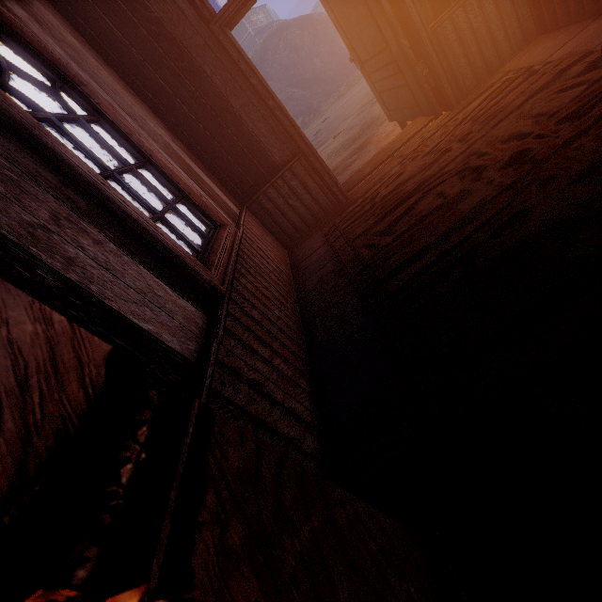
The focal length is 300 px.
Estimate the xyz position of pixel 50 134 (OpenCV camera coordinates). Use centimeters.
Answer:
(-112, -74, 135)

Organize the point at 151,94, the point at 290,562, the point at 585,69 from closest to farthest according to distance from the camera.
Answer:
the point at 290,562 → the point at 585,69 → the point at 151,94

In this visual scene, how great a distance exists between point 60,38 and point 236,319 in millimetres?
2889

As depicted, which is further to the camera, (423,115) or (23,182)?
(423,115)

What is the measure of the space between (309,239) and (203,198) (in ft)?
5.60

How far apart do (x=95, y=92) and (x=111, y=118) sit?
195mm

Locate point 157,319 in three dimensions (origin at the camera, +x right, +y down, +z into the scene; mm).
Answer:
(-606, 78, 1272)

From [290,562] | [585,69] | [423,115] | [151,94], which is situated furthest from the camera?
[423,115]

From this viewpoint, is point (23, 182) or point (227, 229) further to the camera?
point (227, 229)

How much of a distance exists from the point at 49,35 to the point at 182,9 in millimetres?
1292

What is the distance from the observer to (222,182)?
3777 millimetres

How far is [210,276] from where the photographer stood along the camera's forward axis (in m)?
1.73

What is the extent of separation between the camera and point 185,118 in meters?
3.41

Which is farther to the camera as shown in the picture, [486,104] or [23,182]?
[486,104]

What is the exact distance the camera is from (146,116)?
10.0 ft

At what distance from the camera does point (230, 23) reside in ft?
9.86

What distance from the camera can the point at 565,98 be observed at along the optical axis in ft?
7.26

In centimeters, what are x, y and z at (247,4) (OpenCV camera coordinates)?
(-52, -292, 296)

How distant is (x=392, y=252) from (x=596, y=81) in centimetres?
178

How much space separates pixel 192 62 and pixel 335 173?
6.51m

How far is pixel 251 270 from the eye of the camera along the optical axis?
2520mm

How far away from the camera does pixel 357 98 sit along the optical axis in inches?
642

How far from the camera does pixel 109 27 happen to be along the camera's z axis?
297 cm
